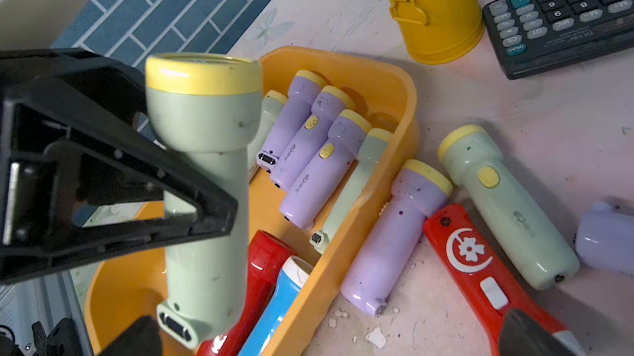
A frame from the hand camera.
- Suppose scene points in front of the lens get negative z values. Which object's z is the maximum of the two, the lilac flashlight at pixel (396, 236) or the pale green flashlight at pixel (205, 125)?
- The pale green flashlight
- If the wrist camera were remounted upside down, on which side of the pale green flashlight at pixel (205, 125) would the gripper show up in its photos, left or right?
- Left
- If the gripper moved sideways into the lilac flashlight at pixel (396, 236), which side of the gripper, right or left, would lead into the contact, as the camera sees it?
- Right
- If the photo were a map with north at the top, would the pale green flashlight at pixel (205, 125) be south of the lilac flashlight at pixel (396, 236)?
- No
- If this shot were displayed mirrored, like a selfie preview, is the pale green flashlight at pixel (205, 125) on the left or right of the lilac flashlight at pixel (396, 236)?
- Right
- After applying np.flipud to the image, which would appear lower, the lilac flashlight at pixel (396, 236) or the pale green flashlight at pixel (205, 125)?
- The pale green flashlight
